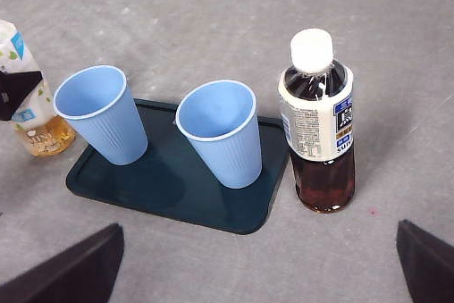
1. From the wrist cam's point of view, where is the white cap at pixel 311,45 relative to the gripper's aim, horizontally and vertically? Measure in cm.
3.7 right; 2.9 up
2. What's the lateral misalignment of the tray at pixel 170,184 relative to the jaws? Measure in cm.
10.8 left
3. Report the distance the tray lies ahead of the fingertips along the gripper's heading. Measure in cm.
32.6
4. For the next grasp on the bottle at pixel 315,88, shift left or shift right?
right
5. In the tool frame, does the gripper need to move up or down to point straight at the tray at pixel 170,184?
down
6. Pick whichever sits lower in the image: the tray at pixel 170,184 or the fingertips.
the fingertips
